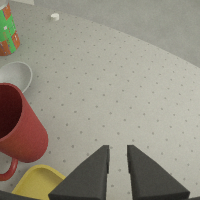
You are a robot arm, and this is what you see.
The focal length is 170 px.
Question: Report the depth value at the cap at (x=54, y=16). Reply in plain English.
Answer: Its depth is about 40.9 centimeters.

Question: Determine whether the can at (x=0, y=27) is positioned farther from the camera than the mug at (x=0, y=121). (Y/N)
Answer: Y

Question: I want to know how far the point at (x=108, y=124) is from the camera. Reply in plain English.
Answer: Looks like 27.6 centimeters.

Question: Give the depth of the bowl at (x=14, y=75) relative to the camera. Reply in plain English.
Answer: Somewhere near 31.1 centimeters.

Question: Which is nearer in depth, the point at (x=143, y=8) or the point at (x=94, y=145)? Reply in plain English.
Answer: The point at (x=94, y=145) is in front.

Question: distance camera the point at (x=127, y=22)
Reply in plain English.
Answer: About 54.0 centimeters.

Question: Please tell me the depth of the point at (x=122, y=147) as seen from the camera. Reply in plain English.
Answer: Roughly 25.7 centimeters from the viewpoint.

